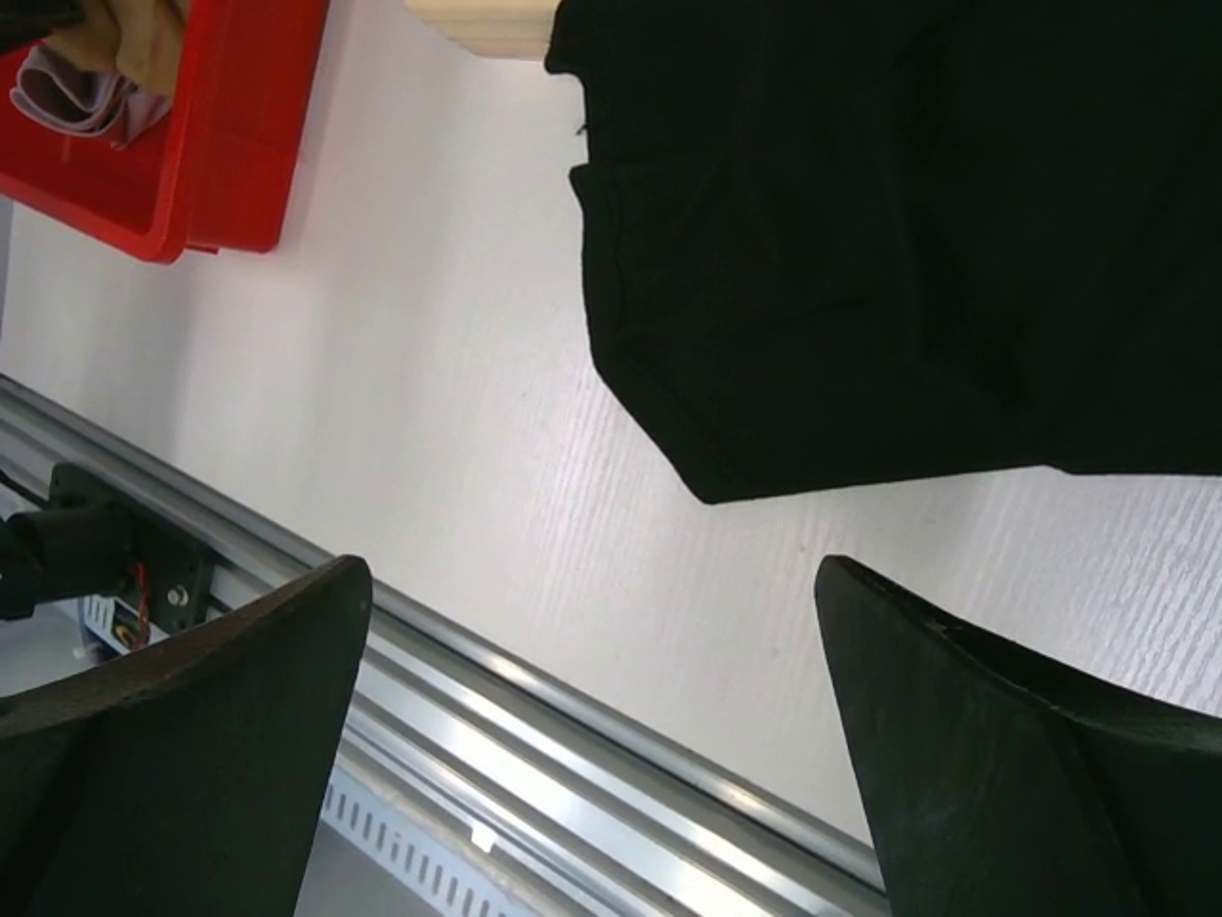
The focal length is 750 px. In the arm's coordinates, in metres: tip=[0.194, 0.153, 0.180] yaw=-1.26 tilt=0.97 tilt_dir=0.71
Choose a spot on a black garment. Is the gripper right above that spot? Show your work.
Black garment: at (905, 237)
Spot straight below the gripper: (809, 513)
Gap right in the picture ≈ 0.043 m
Gap up in the picture ≈ 0.091 m
Picture right, in the arm's axes = (cos(yaw), sin(yaw)) = (cos(-1.26), sin(-1.26)) = (0.306, -0.952)
Picture up, in the arm's axes = (-sin(yaw), cos(yaw)) = (0.952, 0.306)
Move = gap right · picture right + gap up · picture up = 0.043 · (0.306, -0.952) + 0.091 · (0.952, 0.306) = (0.100, -0.013) m
New position = tip + move = (0.194, 0.153) + (0.100, -0.013) = (0.294, 0.140) m
Length of the move = √(0.100² + (-0.013)²) = 0.101 m
Lined up (within 0.02 m)? 0.101 ≥ 0.02, so no
